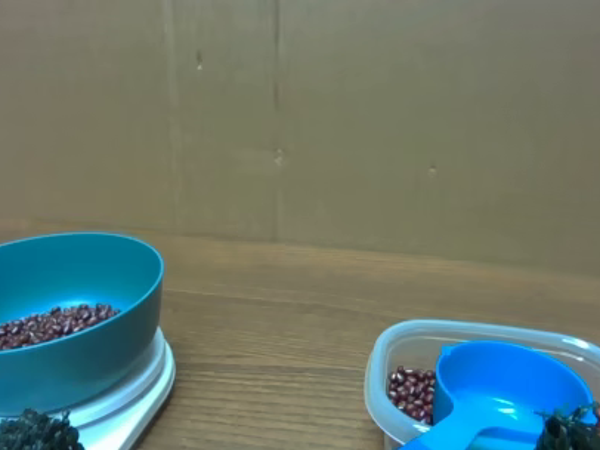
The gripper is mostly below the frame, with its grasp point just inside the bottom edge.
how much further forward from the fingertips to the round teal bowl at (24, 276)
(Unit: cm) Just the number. 27.4
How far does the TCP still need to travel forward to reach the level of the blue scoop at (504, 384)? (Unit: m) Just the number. 0.185
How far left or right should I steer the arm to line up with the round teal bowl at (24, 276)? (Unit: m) left: 0.229
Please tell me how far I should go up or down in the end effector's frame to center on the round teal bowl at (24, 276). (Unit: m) down: 0.098
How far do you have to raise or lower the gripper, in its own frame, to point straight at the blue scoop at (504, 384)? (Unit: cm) down: 13.3
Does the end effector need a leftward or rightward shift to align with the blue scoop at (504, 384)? right
